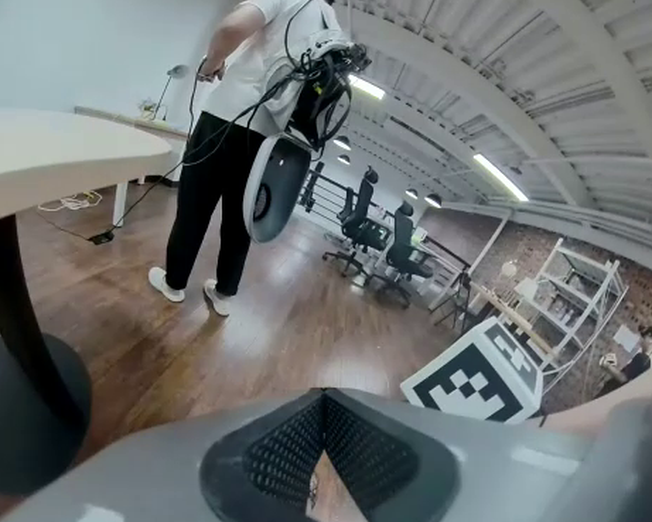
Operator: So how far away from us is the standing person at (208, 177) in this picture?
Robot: 70 centimeters.
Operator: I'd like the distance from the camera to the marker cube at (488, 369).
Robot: 9 centimeters.
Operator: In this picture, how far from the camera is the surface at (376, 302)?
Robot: 211 centimeters.
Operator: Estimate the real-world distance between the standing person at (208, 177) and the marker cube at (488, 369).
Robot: 88 centimeters.
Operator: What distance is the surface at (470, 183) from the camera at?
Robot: 393 centimeters.
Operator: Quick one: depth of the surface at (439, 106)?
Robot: 261 centimeters.
